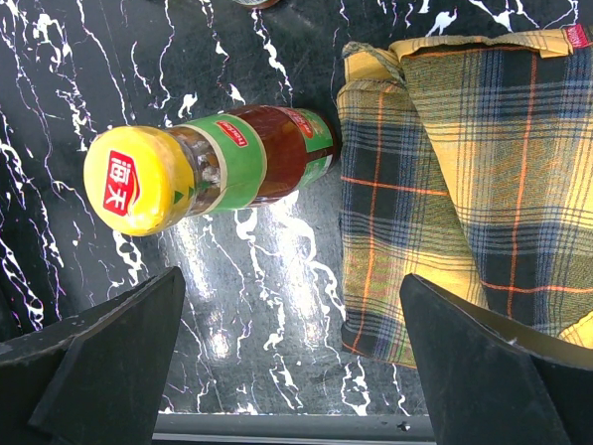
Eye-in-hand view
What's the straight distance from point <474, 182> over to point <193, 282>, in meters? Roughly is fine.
0.25
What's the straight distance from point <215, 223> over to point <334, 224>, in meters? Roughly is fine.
0.10
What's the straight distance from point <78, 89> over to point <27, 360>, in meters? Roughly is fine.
0.34
